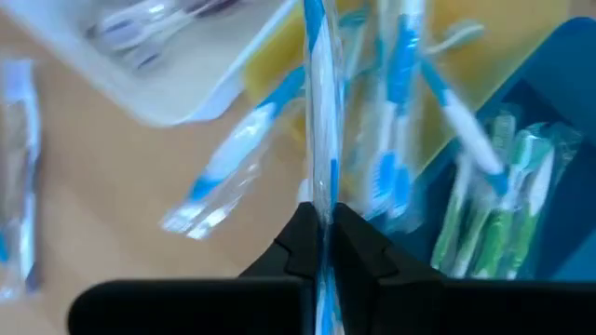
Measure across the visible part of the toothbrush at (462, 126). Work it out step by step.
Physical span ≈ 1.3 cm
Opposite edges: (455, 131), (475, 118)
Span in pixels = √((475 - 455)² + (131 - 118)²) = 24 px
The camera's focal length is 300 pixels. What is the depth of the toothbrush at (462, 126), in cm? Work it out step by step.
Distance from the camera = focal length · physical span / span in pixels = 300 · 1.3 / 24 = 16.2 cm
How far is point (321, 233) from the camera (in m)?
0.094
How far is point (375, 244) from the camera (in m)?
0.074
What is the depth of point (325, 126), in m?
0.115
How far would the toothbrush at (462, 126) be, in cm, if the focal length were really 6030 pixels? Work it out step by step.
Distance from the camera = focal length · physical span / span in pixels = 6030 · 1.3 / 24 = 326.6 cm
